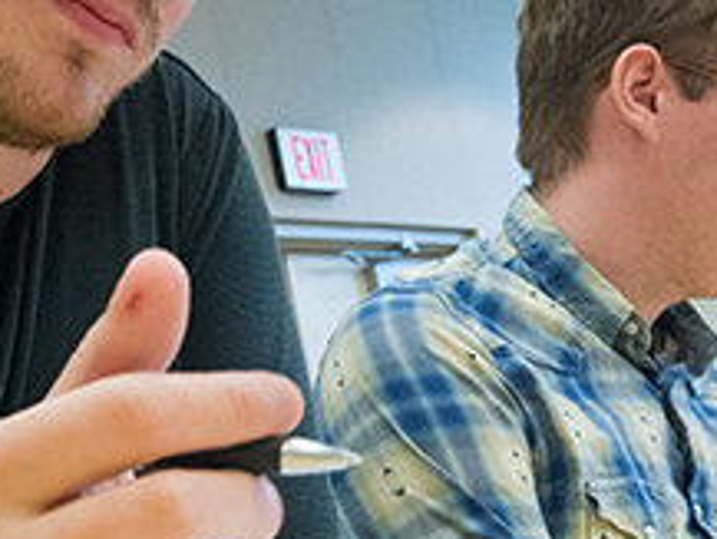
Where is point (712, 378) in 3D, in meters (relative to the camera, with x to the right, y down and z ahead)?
(0.36, 0.11, 1.83)

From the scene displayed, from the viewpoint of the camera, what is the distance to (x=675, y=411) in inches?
63.9

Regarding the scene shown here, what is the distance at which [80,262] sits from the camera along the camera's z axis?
43.7 inches

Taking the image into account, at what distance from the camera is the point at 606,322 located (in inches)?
63.3

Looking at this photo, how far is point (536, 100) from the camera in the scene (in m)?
1.84

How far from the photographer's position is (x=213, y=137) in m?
1.19

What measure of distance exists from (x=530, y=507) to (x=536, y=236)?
15.0 inches

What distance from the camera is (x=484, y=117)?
6.92m

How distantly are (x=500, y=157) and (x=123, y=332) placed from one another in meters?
6.40

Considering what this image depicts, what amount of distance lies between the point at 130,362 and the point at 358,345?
89cm

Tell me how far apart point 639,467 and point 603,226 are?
0.28 meters

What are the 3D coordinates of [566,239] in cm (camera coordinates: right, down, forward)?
(19, -3, 166)

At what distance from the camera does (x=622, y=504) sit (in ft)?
4.76

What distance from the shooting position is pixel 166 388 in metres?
0.47

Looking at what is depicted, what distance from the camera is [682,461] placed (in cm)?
160

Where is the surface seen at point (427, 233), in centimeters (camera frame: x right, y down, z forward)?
(26, -13, 654)
